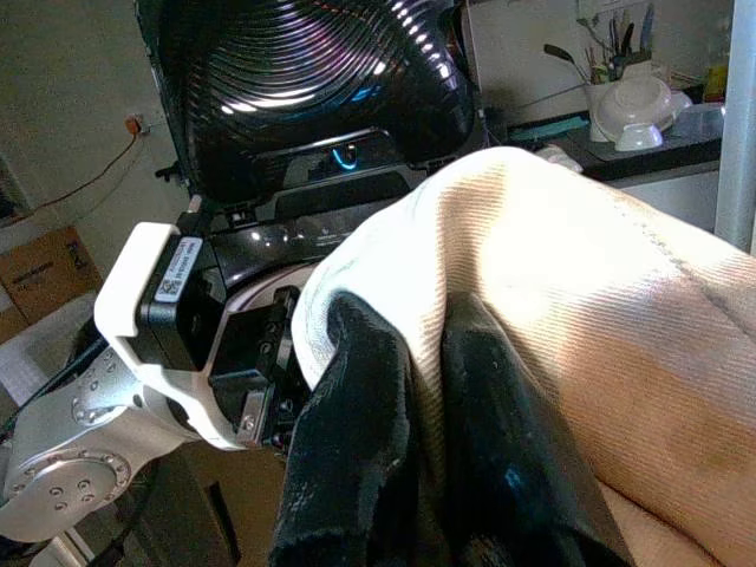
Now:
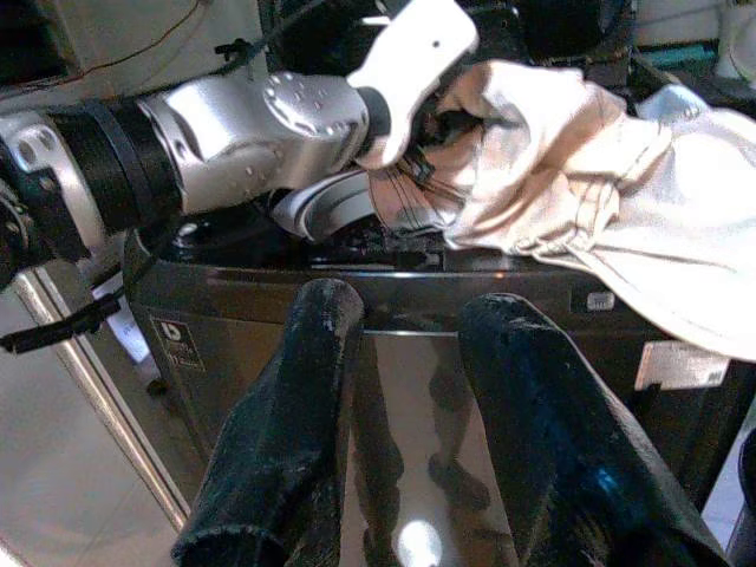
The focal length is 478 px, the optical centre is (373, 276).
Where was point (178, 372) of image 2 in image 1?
hidden
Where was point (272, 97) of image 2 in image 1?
moved
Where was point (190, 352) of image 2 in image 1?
hidden
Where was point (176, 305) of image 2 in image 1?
hidden
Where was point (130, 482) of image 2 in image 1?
out of view
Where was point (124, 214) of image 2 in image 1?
moved
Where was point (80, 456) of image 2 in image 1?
out of view
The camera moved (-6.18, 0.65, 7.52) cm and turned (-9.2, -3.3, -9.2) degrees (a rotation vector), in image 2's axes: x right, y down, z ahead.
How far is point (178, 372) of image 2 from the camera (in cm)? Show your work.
Match in image 1: hidden, so can't triangulate
Estimated depth ≈ 49.3 cm
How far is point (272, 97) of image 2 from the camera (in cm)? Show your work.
Match in image 1: it moved, so can't triangulate
Estimated depth ≈ 24.2 cm
